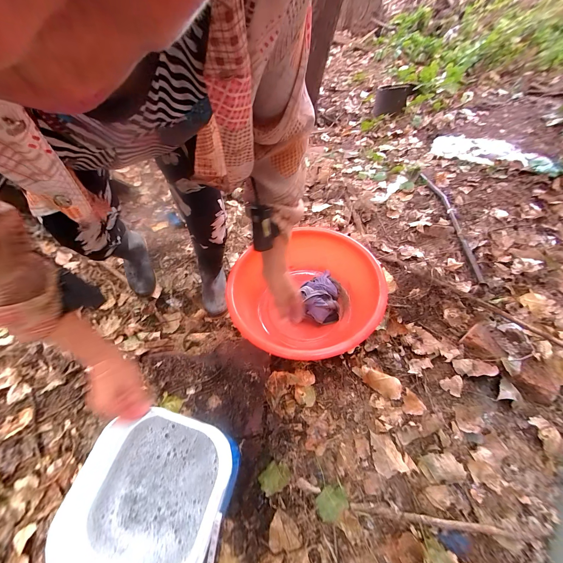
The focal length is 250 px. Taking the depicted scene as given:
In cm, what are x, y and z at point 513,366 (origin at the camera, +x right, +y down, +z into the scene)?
(65.0, 23.8, 70.3)

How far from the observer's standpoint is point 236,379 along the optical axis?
29.17 inches

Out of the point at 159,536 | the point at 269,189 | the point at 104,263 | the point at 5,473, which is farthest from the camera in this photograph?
the point at 104,263

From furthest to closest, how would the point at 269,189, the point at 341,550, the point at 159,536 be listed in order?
the point at 341,550, the point at 159,536, the point at 269,189

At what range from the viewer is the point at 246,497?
60.6 centimetres

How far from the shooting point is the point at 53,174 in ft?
0.68

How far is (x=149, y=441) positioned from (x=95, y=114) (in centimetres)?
56.4

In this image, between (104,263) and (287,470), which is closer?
(287,470)

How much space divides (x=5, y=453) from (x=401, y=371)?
1.13m

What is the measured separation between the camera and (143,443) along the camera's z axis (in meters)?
0.51

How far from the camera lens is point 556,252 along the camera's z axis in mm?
1054

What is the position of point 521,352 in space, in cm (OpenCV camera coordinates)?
(72.3, 21.4, 75.5)

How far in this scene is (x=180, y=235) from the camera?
117.5cm

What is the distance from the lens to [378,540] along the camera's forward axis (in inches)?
21.73

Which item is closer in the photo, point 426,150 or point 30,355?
point 30,355

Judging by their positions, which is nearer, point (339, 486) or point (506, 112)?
point (339, 486)

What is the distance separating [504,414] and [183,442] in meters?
0.82

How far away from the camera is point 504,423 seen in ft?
2.19

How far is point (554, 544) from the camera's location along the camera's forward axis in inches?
21.11

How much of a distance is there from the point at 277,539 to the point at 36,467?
2.136 ft

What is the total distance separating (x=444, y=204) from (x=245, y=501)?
1332 mm

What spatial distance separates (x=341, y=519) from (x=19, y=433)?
884 millimetres

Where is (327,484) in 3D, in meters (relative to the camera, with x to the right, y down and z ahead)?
(0.110, 0.492, 0.608)
